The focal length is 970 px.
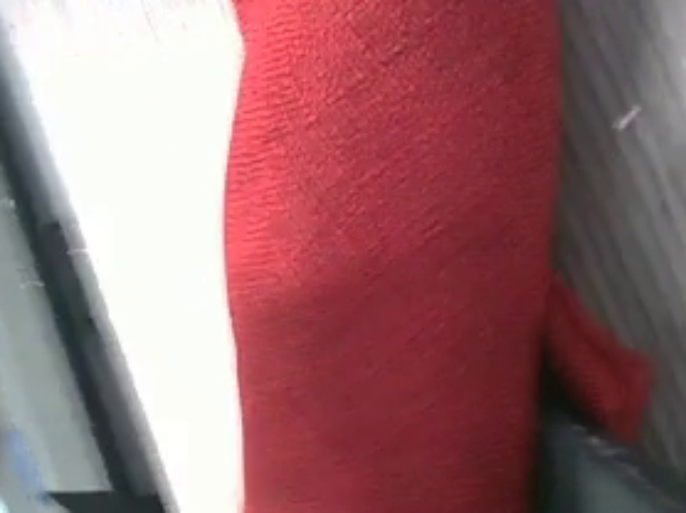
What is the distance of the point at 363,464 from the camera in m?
0.129

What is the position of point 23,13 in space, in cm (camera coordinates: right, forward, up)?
(-9.0, 26.8, 6.8)

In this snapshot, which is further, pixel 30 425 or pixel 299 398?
pixel 30 425

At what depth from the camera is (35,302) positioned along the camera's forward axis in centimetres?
30.8

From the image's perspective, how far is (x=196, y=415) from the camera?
240 millimetres

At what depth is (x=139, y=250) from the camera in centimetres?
24.5

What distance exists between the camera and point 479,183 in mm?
123

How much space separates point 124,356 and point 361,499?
0.493 ft

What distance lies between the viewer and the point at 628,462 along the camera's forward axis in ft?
0.375

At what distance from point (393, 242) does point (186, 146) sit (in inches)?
4.08

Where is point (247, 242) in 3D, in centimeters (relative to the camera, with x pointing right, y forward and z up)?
(-1.3, 13.4, 0.2)

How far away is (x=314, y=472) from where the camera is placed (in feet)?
0.432

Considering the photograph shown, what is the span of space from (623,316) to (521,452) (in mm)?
24

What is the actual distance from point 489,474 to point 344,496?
0.064 feet

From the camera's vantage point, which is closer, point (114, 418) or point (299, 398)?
point (299, 398)

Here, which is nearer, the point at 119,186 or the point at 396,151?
the point at 396,151

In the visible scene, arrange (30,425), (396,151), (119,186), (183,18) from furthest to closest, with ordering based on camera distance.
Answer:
(30,425), (119,186), (183,18), (396,151)

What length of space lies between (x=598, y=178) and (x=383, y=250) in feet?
0.107

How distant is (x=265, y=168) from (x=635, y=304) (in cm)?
5.4

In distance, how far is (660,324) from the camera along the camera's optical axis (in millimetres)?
132

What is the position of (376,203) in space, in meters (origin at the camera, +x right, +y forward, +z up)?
(0.004, 0.124, 0.007)

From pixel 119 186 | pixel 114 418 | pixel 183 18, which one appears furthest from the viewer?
pixel 114 418

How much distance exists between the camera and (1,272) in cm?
32.6
